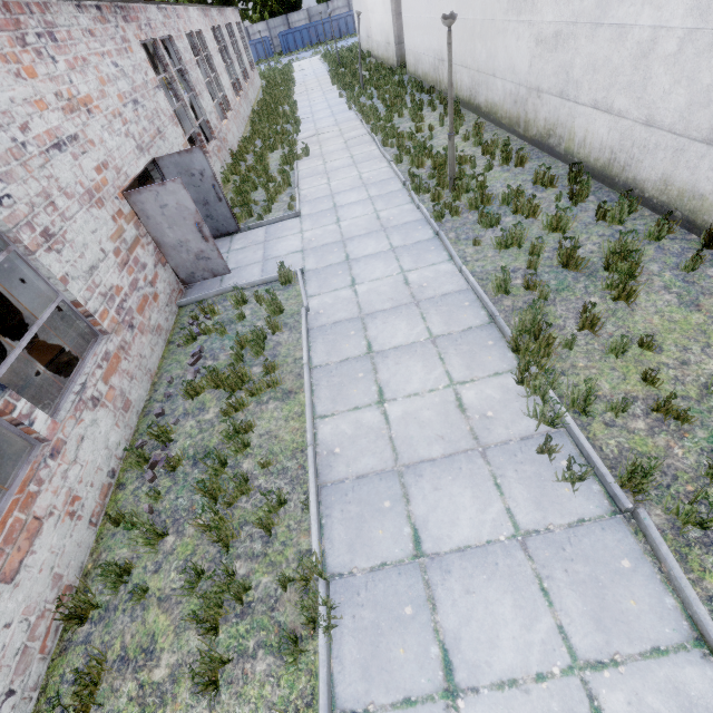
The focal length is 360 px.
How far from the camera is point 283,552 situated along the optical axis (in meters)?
3.89

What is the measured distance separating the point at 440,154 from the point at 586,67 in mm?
3720

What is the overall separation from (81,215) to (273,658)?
6.61 metres

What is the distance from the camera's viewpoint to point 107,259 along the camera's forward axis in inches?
236

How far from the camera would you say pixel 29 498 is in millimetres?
3818

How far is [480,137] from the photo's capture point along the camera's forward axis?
10.7 m

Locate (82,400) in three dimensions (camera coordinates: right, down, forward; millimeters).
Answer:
(-3686, 593, 4805)

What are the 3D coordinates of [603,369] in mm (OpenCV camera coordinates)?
(3201, 166, 4625)

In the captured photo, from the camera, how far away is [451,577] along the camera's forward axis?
134 inches

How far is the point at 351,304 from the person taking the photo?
22.0 feet

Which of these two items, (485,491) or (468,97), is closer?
(485,491)

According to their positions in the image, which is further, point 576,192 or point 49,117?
point 576,192

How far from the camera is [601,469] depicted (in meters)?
3.66

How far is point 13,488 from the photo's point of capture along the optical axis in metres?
3.80

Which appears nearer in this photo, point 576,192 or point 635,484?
point 635,484

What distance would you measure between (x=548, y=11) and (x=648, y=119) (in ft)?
13.6

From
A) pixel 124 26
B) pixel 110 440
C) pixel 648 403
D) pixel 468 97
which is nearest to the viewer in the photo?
pixel 648 403

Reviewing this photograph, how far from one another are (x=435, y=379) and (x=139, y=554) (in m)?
4.28

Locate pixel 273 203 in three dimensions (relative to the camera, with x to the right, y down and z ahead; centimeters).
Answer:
(-255, -471, 1096)

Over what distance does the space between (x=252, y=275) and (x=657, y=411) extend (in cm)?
761

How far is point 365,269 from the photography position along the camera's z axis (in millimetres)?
7445

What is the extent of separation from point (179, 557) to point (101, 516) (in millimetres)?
1435

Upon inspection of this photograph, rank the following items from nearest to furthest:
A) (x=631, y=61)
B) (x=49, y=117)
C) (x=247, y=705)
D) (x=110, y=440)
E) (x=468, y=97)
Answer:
(x=247, y=705) < (x=110, y=440) < (x=49, y=117) < (x=631, y=61) < (x=468, y=97)
